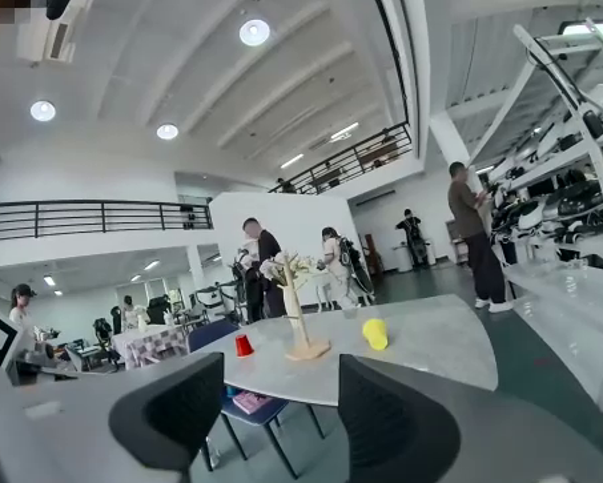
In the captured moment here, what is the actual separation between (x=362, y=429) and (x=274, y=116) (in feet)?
22.986

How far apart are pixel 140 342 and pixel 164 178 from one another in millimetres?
4984

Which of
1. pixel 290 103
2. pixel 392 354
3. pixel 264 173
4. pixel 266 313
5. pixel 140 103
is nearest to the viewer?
pixel 392 354

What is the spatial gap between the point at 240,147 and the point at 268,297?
636.3cm

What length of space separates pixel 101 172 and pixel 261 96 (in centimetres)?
461.6

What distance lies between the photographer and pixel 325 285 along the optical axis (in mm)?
3830

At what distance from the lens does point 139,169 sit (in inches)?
166.06

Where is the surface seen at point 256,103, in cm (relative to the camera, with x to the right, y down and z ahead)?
(-121.3, -401.9, 514.7)

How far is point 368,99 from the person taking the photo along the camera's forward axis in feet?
16.777

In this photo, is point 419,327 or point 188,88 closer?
point 419,327

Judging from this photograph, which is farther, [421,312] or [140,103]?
[140,103]

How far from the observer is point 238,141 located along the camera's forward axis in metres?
6.468

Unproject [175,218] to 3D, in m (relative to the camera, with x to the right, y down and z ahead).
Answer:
(-3.388, -0.663, 4.812)

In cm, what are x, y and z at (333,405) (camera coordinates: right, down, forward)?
(7.4, 33.5, 34.0)

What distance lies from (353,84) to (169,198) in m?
5.924

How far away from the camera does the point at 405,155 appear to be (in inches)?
177.84

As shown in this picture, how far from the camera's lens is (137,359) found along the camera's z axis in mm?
1271

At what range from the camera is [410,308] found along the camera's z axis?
76.5cm

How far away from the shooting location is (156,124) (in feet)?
14.781

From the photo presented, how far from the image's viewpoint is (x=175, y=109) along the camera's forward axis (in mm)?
4322

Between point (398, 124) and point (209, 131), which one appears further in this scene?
point (209, 131)

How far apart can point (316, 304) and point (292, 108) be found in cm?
555.0

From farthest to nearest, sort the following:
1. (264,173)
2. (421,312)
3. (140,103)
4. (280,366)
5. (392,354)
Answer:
(264,173) → (140,103) → (421,312) → (280,366) → (392,354)
